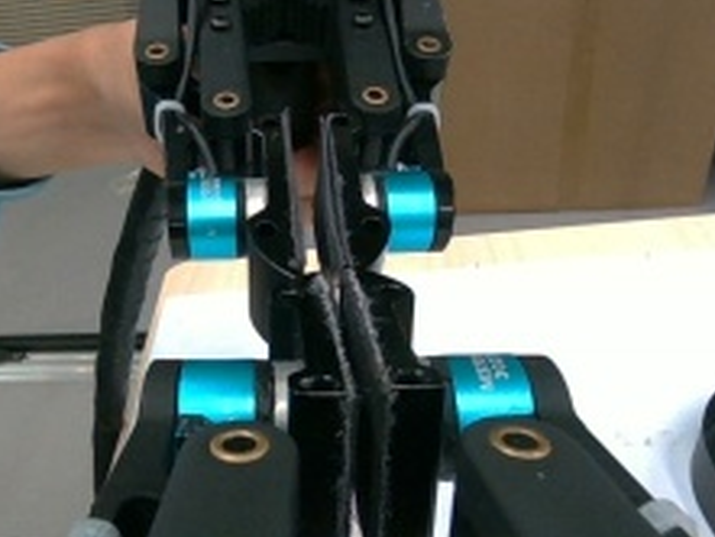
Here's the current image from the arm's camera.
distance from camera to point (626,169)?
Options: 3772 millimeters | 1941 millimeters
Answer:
1941 millimeters
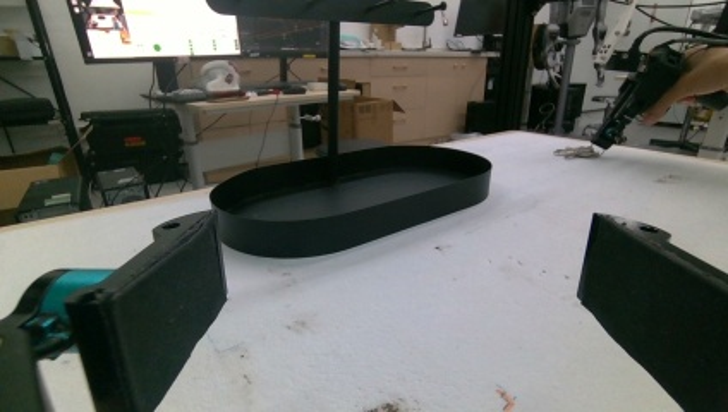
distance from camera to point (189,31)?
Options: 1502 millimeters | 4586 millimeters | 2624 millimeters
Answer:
1502 millimeters
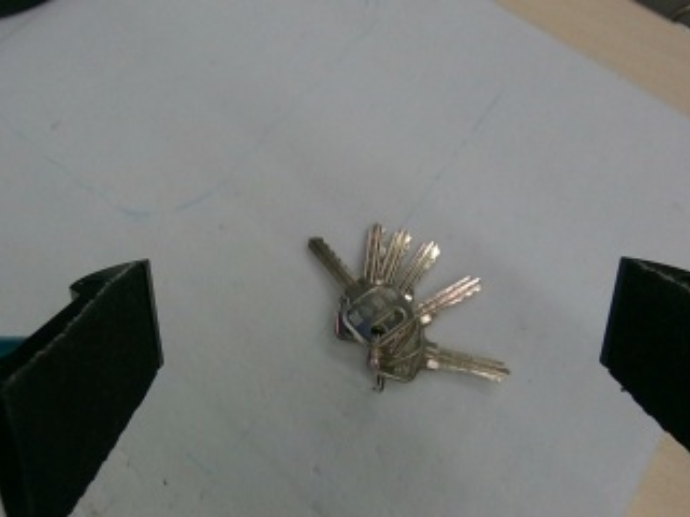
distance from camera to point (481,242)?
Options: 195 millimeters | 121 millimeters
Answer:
195 millimeters
